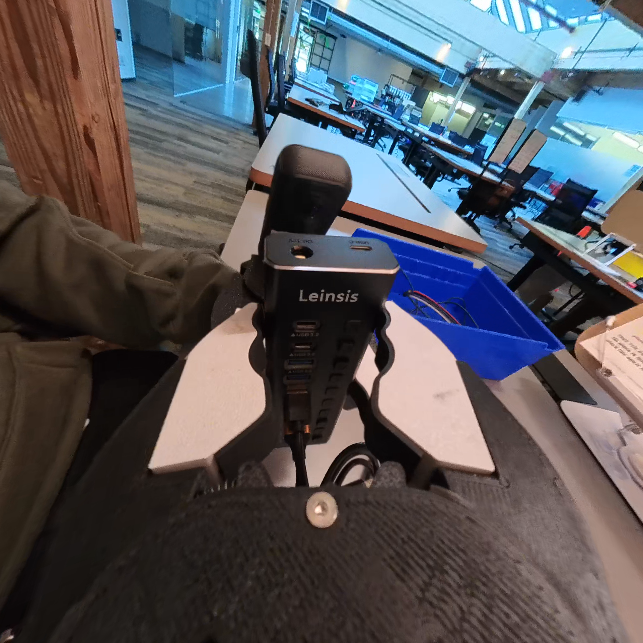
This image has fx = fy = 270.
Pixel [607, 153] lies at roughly 4763 millimeters from the camera.
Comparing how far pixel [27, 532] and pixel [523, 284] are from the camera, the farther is pixel [523, 284].
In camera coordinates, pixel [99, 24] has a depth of 530 millimeters.
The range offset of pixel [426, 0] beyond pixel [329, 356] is 4687 millimeters.
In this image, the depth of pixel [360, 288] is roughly 108 millimeters.
